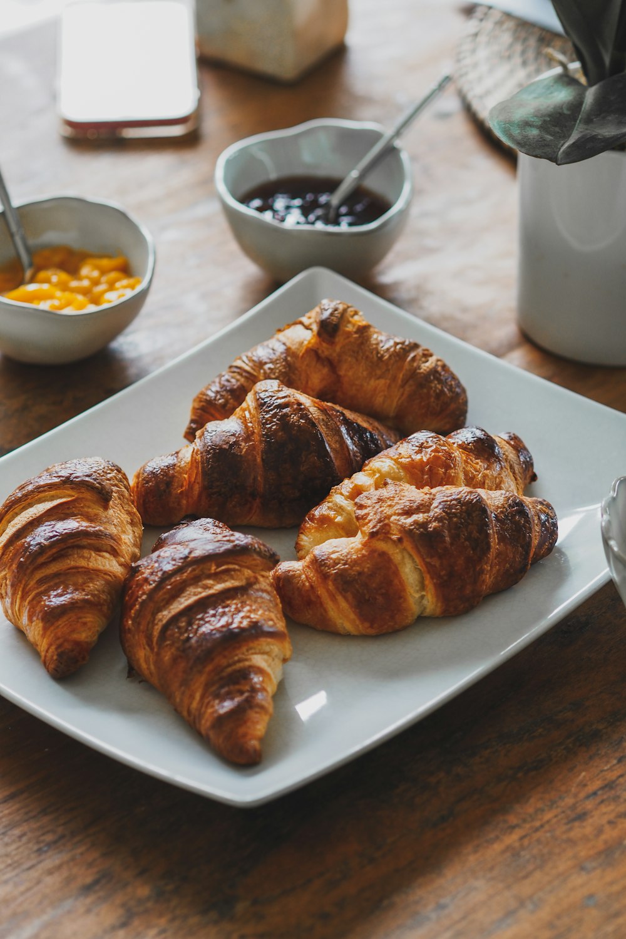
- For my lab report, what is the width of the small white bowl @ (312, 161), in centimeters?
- roughly 10.5cm
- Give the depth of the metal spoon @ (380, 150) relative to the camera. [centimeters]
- roughly 80.3cm
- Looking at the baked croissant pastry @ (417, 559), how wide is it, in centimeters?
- roughly 5.7cm
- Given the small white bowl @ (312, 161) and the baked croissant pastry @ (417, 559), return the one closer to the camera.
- the baked croissant pastry
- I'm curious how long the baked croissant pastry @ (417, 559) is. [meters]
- roughly 0.118m
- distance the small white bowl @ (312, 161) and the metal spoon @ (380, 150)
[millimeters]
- roughly 50mm
